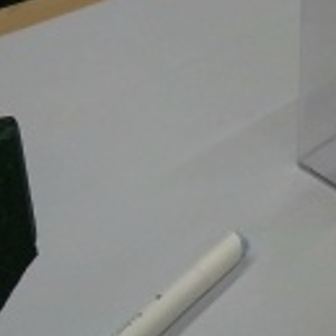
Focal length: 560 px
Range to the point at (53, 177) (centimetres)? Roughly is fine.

roughly 32 centimetres

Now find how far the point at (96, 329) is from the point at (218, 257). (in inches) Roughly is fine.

roughly 2 inches

